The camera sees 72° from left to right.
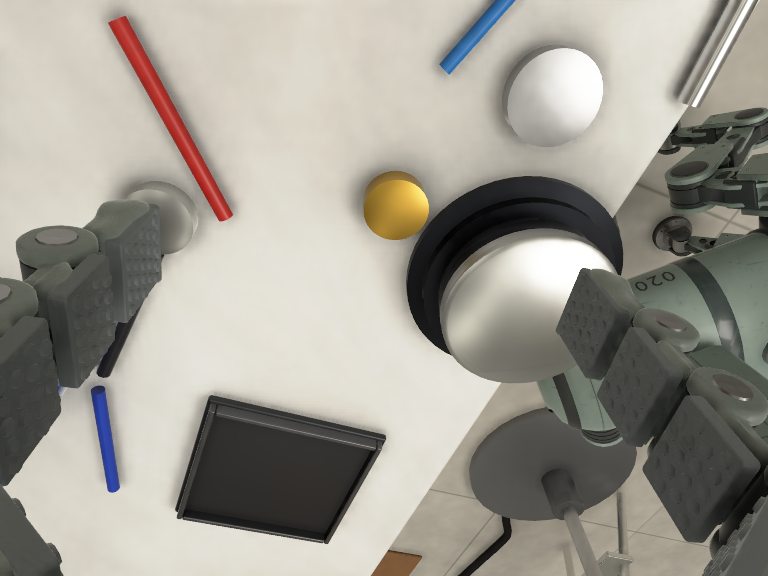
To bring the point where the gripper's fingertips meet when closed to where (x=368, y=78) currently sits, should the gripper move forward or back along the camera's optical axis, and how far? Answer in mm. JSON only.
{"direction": "forward", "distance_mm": 202}

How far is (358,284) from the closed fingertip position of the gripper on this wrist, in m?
0.291

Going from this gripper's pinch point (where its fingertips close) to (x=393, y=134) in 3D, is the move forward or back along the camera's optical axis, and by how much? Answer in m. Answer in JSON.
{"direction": "forward", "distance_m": 0.224}

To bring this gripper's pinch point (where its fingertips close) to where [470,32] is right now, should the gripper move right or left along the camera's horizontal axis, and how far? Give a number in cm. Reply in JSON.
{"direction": "right", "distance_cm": 5.8}

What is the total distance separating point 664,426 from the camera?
11.6 cm

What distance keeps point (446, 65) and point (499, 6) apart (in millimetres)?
46

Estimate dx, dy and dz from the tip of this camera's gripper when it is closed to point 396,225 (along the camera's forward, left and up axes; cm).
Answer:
(24.0, -1.2, 4.2)

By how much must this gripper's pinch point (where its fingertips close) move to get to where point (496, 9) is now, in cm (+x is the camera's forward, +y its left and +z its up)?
(17.6, -7.2, 16.8)

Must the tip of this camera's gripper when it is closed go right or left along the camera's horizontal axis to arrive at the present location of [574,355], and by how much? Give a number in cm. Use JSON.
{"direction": "right", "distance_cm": 5.7}

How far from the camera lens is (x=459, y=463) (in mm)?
1771

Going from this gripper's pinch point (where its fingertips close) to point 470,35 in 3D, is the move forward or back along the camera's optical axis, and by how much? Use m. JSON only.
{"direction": "forward", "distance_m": 0.184}

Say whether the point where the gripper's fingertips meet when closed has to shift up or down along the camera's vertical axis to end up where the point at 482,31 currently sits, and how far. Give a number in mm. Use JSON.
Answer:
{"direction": "up", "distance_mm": 157}

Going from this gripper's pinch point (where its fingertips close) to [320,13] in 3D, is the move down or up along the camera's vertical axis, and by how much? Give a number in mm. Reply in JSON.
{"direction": "up", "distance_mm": 167}

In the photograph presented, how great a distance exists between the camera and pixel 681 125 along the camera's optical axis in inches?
46.60

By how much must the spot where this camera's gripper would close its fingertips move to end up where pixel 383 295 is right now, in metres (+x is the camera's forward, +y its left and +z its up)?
(0.298, -0.002, -0.011)

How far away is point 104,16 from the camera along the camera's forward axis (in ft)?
1.062

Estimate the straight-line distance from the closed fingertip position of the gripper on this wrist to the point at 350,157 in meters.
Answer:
0.249

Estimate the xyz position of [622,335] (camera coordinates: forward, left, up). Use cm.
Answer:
(13.5, -6.1, -1.2)
